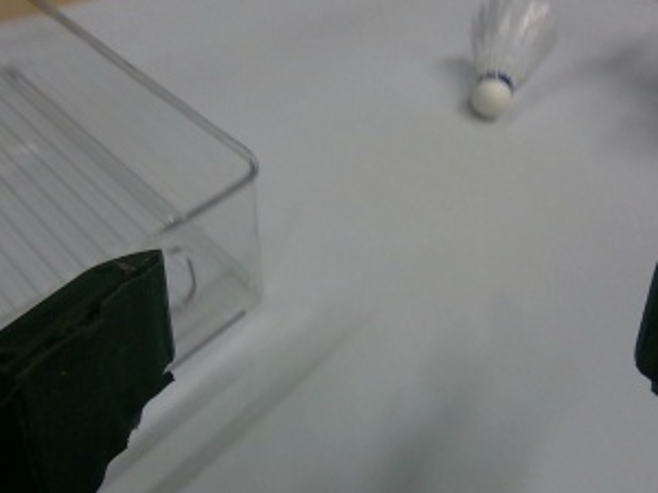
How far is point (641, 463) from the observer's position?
0.177 metres

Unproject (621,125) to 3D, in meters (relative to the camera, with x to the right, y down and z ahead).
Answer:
(0.212, -0.087, 0.330)

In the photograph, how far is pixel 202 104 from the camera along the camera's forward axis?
304 mm

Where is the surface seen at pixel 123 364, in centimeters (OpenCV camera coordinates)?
(-3.2, 1.9, 7.6)

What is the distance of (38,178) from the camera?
0.252 meters

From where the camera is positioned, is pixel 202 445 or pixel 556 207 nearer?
pixel 202 445

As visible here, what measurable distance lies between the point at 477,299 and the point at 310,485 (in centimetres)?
11.2

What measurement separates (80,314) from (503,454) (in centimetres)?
16.3

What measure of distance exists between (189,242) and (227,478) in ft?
0.277

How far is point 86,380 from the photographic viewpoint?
0.225 ft

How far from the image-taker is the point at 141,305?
0.264 feet

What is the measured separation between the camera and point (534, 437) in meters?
0.181

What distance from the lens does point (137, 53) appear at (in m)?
0.335

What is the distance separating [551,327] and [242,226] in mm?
149

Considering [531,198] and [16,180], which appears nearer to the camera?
[16,180]

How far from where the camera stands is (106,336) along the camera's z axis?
72mm

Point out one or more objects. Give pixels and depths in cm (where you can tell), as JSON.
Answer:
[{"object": "shuttlecock", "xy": [507, 49], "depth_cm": 31.5}, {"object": "clear plastic box", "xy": [60, 196]}, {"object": "bare white sheet", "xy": [422, 318], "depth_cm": 21.3}]

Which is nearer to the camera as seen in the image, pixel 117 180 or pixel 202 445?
pixel 202 445
